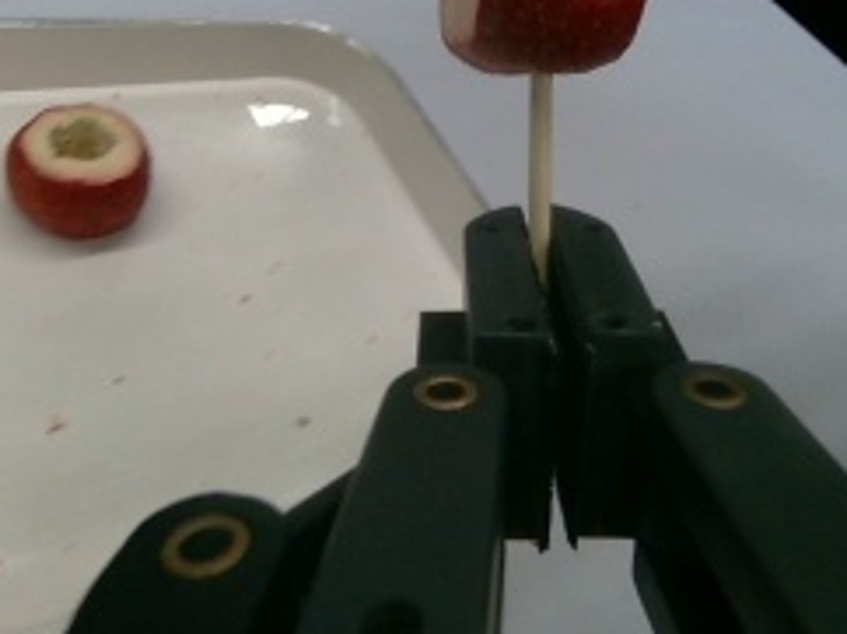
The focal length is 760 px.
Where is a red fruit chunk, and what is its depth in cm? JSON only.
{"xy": [78, 162], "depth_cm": 16.8}
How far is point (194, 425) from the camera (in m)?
0.158
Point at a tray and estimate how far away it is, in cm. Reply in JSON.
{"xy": [47, 383], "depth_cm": 15.3}
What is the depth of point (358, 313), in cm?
19.3
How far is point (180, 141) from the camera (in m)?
0.209
